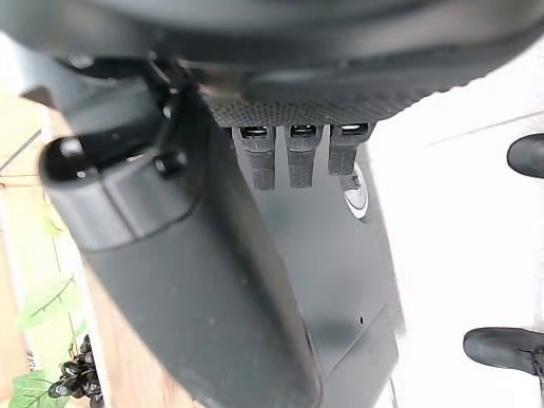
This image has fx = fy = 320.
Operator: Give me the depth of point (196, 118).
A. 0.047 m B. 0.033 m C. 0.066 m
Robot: C
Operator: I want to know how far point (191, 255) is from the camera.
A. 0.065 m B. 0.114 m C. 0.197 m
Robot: A
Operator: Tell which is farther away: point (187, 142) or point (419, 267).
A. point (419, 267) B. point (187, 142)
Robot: A
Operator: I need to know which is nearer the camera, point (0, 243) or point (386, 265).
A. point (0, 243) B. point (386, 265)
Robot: A
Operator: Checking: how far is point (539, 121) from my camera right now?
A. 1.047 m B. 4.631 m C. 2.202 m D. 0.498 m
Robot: D
